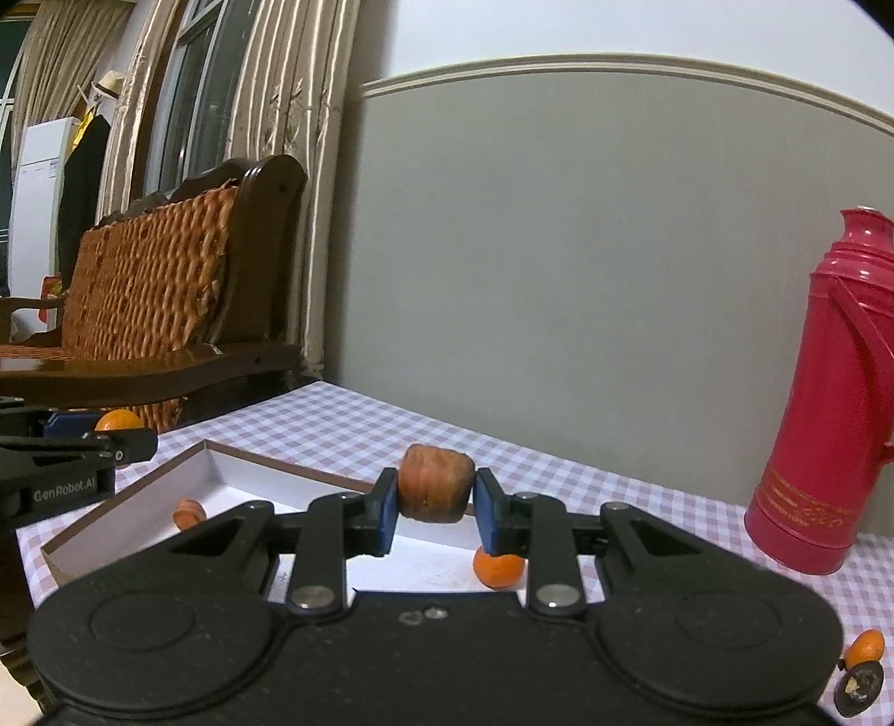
From the small orange seen at (501, 571) to the box seen at (429, 558) it is 6 centimetres.
The range from the camera to the small orange seen at (501, 571) is 27 centimetres.
